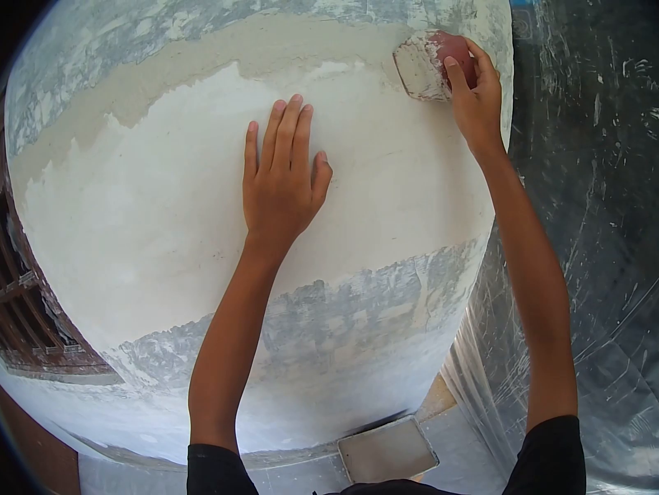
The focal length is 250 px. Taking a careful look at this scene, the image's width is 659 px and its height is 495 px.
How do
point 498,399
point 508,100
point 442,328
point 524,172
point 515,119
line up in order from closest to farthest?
1. point 508,100
2. point 515,119
3. point 524,172
4. point 442,328
5. point 498,399

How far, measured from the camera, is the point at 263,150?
255 mm

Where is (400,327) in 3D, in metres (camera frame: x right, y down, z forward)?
(0.151, 0.173, 0.513)

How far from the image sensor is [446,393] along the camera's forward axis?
4.380 feet

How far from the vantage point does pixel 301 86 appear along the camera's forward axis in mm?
244

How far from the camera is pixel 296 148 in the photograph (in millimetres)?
251

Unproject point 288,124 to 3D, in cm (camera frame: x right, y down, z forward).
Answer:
(-4.5, -12.8, 24.0)

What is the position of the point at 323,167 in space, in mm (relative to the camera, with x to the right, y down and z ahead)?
(-8, -92, 283)

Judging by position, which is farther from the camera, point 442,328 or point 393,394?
point 393,394

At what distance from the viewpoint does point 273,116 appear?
246mm

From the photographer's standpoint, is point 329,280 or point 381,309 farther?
point 381,309

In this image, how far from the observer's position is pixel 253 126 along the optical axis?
0.250 metres

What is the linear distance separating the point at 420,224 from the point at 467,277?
0.216 meters

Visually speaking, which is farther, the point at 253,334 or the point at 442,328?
the point at 442,328

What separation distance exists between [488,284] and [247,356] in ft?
2.080

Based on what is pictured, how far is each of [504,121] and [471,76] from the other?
16.2 cm

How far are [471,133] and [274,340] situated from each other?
0.446 meters

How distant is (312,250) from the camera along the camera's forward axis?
1.186 feet

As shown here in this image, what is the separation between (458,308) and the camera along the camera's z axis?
1.795 ft

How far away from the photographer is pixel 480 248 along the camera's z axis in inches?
17.90

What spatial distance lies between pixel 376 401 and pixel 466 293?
1.581ft

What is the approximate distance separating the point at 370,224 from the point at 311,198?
0.117m

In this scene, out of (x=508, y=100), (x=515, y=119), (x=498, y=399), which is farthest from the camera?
(x=498, y=399)
